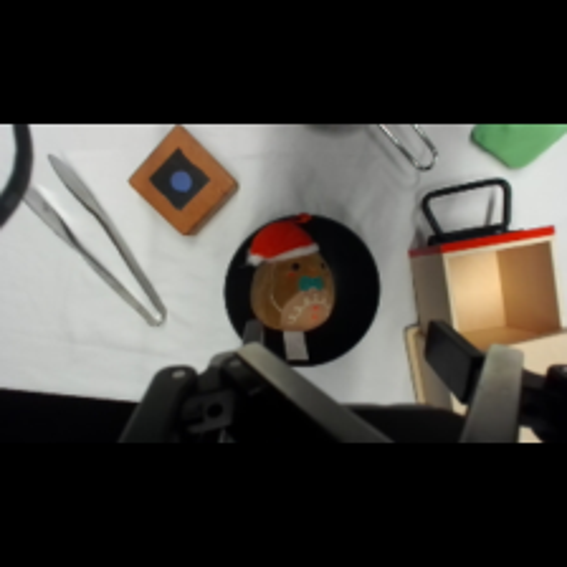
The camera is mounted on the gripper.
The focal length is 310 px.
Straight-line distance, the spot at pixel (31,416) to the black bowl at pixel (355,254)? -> 49.5 centimeters
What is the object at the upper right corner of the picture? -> A green object, only partly visible
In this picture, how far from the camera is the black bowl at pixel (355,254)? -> 35.3 centimeters
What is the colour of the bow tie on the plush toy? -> Teal green
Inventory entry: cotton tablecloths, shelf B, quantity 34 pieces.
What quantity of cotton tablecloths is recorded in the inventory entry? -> 34 pieces
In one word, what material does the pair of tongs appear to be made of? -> Metal
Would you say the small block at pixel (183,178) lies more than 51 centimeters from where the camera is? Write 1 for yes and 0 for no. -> 0
